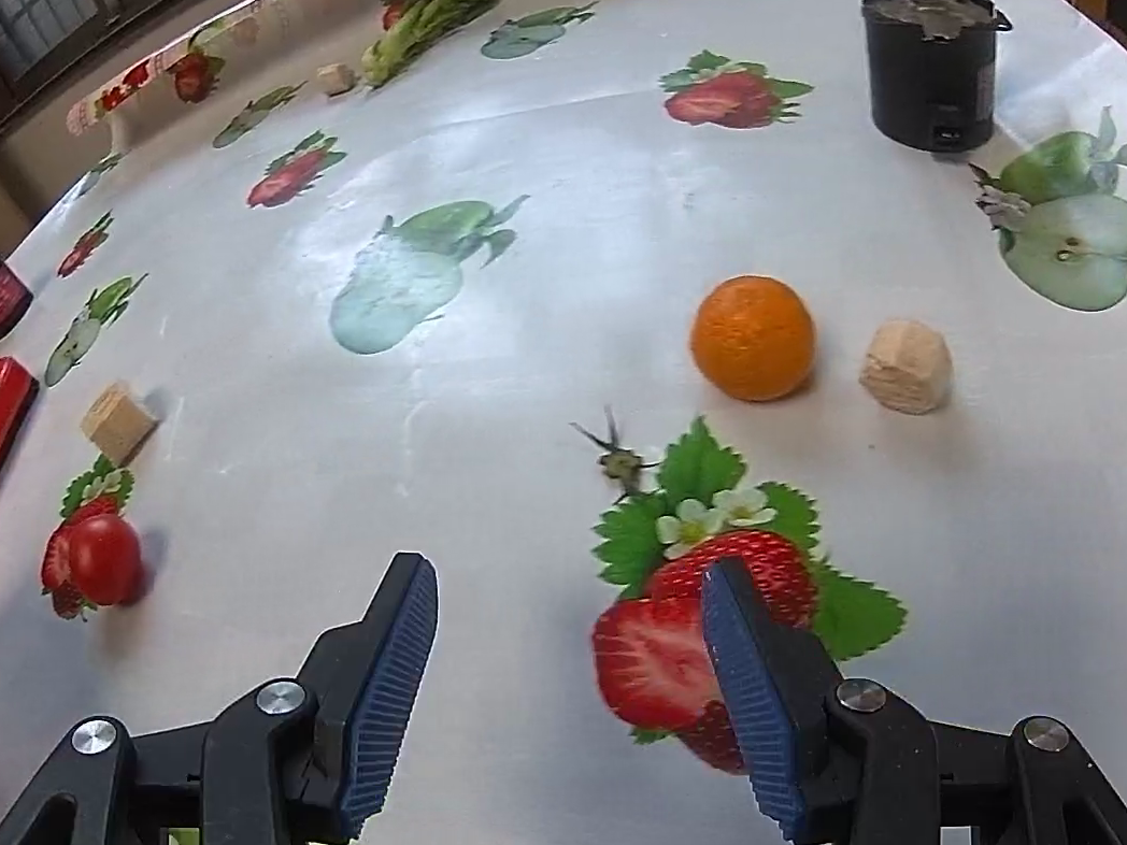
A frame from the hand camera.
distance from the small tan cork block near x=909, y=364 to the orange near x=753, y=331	43 millimetres
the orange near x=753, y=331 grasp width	34 millimetres
